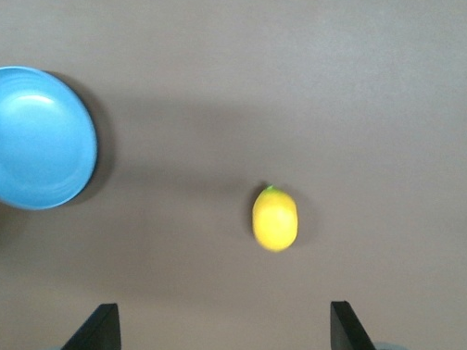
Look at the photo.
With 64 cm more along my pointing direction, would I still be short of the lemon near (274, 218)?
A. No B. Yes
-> A
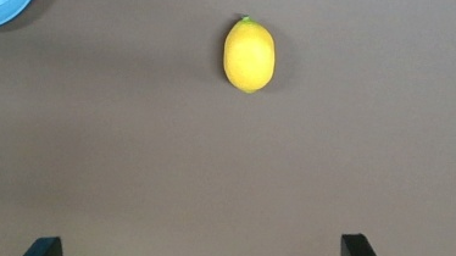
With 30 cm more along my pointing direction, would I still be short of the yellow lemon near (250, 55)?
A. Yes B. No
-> A
